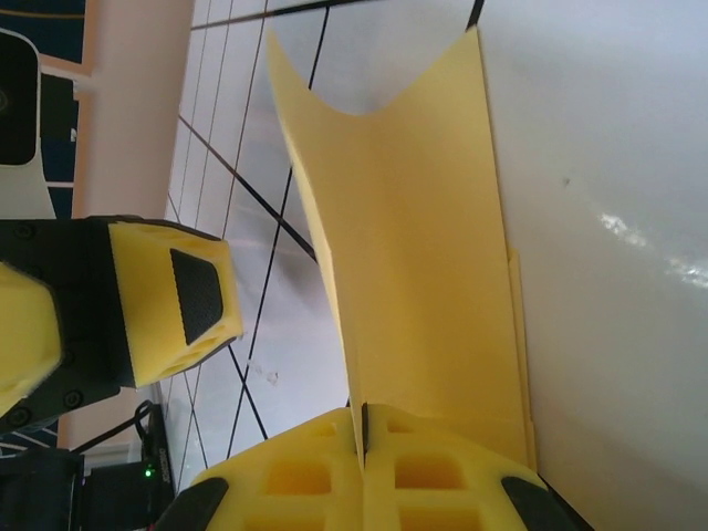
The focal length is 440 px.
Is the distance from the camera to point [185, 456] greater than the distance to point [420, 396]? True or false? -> true
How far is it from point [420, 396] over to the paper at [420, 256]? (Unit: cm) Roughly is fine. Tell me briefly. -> A string stretched from point [420, 396] to the paper at [420, 256] would measure 4 centimeters.
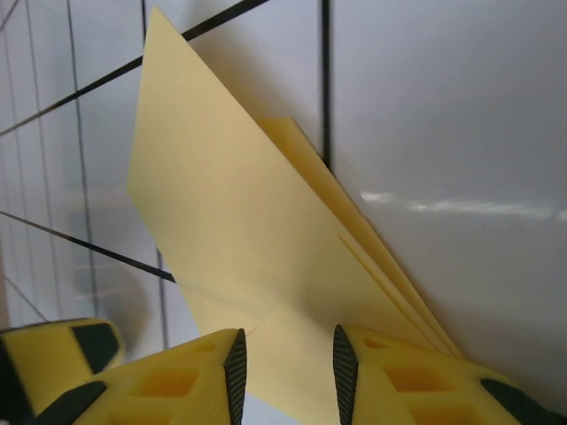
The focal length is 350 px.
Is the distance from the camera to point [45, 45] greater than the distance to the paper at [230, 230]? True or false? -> true
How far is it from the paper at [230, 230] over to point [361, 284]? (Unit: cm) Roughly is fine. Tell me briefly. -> A string stretched from the paper at [230, 230] to point [361, 284] would measure 5 centimeters.
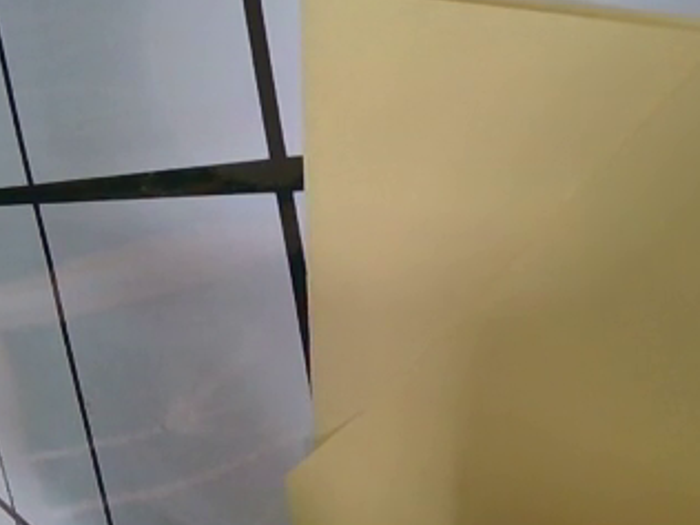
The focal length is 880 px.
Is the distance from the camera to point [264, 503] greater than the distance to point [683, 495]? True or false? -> true
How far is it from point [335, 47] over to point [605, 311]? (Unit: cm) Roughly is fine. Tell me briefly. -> A string stretched from point [335, 47] to point [605, 311] would measure 4 centimeters.
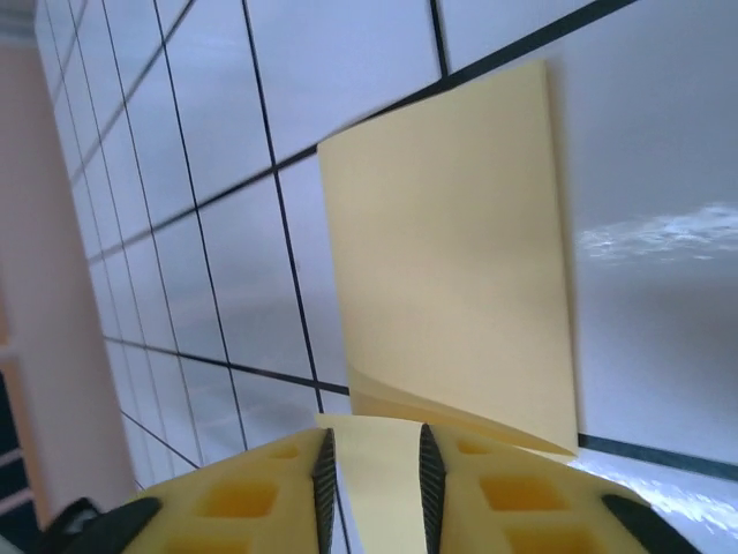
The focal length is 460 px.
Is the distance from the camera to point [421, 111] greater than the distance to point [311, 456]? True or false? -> true
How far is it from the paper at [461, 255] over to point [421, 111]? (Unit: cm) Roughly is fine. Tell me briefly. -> A string stretched from the paper at [461, 255] to point [421, 111] would measure 4 centimeters.
